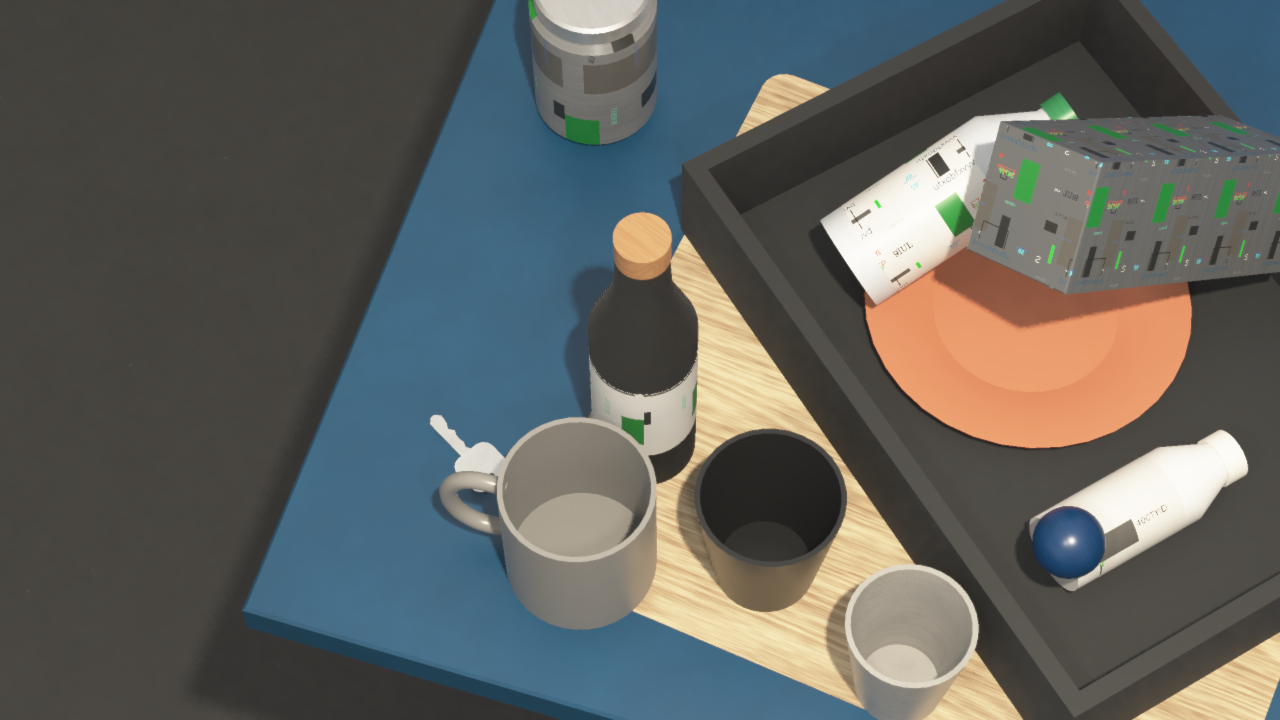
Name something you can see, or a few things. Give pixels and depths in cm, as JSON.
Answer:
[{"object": "bottle", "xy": [1154, 497], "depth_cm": 144.6}]

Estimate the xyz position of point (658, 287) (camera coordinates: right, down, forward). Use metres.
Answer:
(0.010, -0.037, 1.336)

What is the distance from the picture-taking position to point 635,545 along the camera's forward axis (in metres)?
1.394

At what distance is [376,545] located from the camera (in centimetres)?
148.9

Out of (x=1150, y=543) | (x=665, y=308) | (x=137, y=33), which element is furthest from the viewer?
(x=137, y=33)

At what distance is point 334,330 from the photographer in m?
2.637

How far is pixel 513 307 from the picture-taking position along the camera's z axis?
156.3 centimetres

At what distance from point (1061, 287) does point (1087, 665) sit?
227 mm

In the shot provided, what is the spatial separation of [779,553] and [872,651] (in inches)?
3.12

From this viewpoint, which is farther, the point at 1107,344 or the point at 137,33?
the point at 137,33

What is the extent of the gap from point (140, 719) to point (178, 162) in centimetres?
62.2

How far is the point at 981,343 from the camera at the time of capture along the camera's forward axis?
1.540 meters

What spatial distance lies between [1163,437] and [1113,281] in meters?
0.160

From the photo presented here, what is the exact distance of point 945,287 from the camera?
1559 millimetres

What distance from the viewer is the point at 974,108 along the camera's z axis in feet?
5.328

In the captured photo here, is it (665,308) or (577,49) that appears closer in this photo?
(665,308)

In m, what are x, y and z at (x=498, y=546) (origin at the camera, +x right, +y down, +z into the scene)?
(-0.081, 0.107, 1.488)

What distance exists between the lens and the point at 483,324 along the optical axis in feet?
5.109
